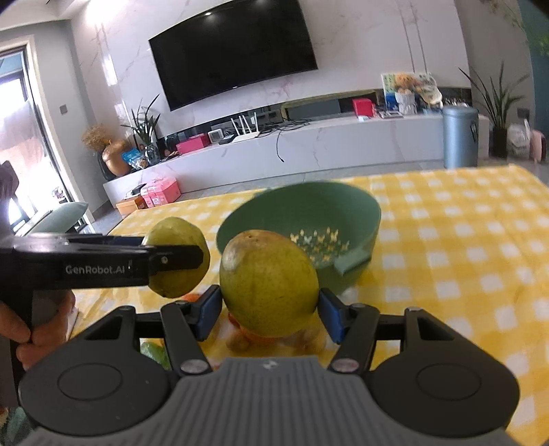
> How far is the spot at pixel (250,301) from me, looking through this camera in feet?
around 0.4 feet
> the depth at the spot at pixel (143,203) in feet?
around 6.8 feet
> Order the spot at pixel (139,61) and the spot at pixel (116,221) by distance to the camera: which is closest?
the spot at pixel (139,61)
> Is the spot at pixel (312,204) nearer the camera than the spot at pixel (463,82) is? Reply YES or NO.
YES
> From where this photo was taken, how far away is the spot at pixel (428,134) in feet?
around 4.5 feet
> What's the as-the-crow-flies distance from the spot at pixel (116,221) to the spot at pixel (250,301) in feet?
around 8.2 feet
